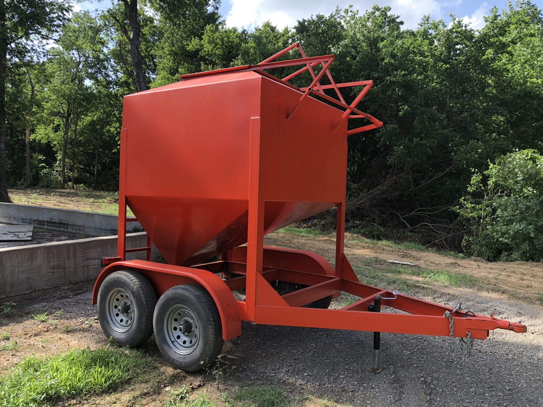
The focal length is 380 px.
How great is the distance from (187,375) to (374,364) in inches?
73.9

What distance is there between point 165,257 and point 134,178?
123cm

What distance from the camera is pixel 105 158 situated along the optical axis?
33250mm

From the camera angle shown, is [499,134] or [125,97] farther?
[499,134]

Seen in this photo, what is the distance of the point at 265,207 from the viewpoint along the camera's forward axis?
3.95m

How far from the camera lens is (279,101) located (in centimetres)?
385

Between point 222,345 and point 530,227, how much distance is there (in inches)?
454

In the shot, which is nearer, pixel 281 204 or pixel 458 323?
pixel 458 323

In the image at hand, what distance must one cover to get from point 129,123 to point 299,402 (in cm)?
362

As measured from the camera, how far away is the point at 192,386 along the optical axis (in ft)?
11.4

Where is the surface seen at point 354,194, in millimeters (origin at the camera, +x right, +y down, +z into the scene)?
(4257, -473, 19453)

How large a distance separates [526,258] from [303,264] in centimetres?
988

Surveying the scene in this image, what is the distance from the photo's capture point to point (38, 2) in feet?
48.1

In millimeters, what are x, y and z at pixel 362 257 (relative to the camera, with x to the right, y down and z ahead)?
(2586, 1540, 10750)

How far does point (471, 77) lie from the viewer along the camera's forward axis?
18.2 m

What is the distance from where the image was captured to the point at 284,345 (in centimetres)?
451

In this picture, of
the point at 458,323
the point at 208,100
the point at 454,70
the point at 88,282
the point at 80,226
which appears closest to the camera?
the point at 458,323

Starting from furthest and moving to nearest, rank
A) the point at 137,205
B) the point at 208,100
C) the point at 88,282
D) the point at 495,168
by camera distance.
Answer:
the point at 495,168, the point at 88,282, the point at 137,205, the point at 208,100

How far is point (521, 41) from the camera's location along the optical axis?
24.2 m

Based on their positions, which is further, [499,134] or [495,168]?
[499,134]

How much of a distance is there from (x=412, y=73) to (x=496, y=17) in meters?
8.34

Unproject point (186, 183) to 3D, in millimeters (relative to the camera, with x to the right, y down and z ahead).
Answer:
(-934, -219, 4156)

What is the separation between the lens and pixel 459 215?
50.3ft
